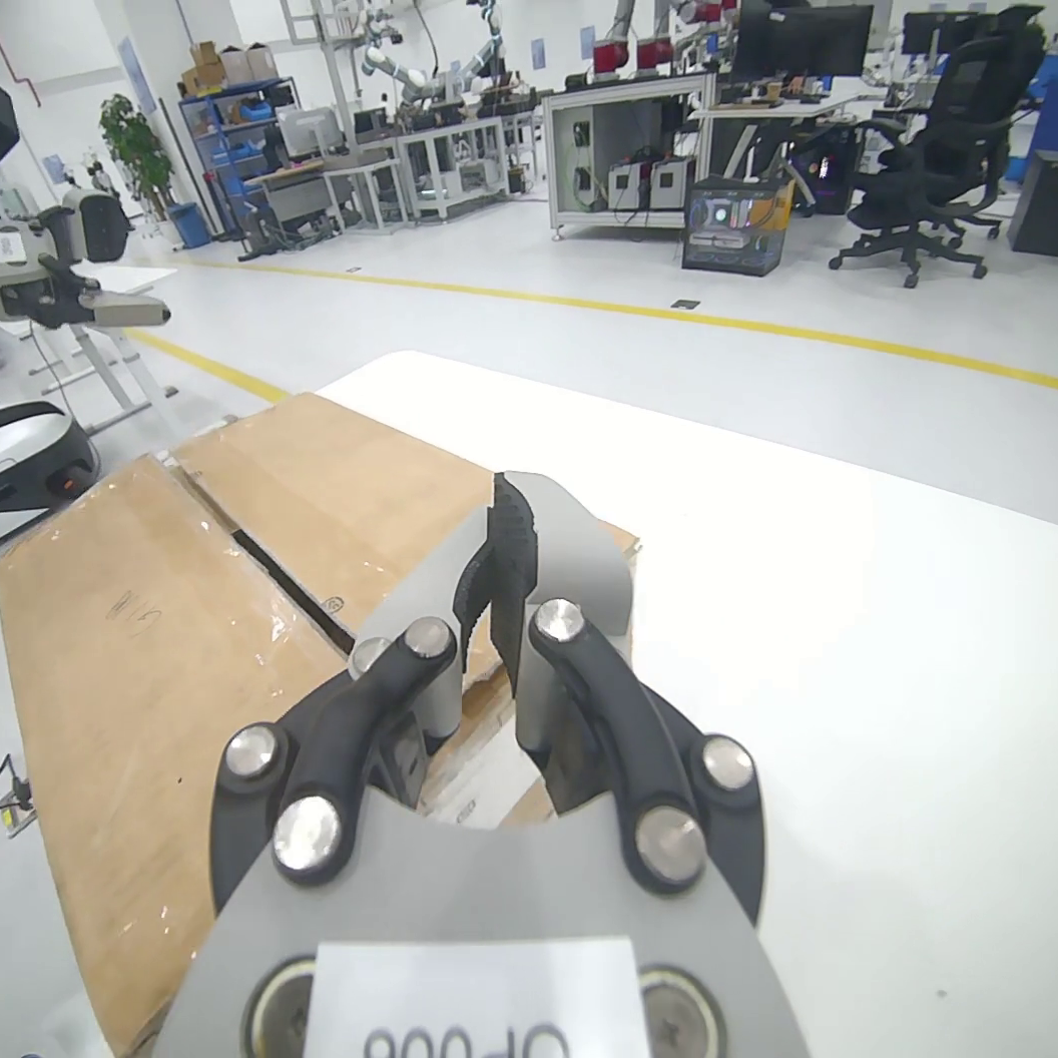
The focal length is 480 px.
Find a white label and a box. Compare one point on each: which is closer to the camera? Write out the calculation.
White label: at (8, 243), depth: about 31.6 cm
Box: at (733, 221), depth: about 247.8 cm
Compare the depths: 31.6 < 247.8
Closer: white label
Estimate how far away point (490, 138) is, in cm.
473.2
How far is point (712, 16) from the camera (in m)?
2.618
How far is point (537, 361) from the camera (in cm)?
212.9
